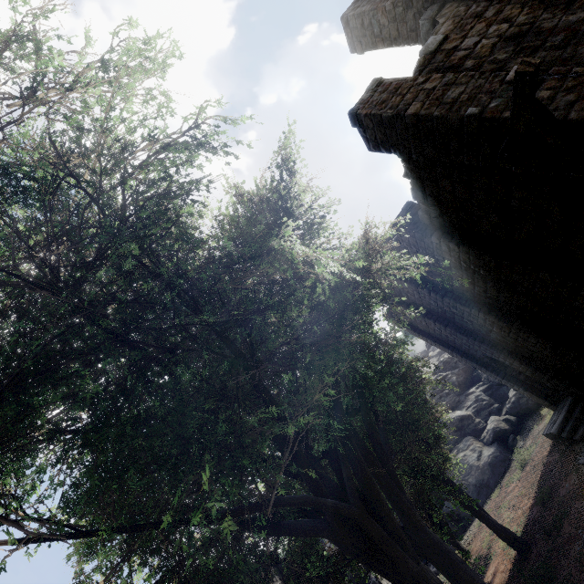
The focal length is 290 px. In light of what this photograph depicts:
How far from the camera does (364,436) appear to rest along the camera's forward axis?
809 centimetres

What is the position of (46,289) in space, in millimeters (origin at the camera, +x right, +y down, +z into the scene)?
(-1763, -16, 2094)

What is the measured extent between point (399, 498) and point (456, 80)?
8.73 metres

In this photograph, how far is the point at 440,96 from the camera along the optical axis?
654 centimetres

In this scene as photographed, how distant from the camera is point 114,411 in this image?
2.80 m

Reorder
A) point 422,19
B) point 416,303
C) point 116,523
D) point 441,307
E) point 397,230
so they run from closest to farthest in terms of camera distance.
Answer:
point 116,523 → point 422,19 → point 397,230 → point 441,307 → point 416,303

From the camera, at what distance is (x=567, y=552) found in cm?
928

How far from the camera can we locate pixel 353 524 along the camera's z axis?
4176 mm

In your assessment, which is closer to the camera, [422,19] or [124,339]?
[124,339]

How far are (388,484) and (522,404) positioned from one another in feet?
84.8

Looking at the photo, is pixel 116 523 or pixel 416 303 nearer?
pixel 116 523

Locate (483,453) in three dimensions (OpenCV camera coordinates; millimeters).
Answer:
(15989, 13470, 24422)

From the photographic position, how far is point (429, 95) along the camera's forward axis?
22.0 feet

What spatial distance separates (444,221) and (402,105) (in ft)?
14.6

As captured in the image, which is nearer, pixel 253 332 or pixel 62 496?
pixel 62 496

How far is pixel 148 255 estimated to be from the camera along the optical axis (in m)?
2.95

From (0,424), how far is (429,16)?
12.7 m

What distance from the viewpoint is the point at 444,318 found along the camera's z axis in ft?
58.3

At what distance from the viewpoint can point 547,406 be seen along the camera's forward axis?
1845 cm

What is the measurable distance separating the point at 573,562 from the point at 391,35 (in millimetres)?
17893

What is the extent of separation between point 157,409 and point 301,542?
305 inches

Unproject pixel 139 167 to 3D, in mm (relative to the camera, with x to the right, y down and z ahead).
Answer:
(-1459, -1189, 2787)

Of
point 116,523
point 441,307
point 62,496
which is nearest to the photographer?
point 62,496
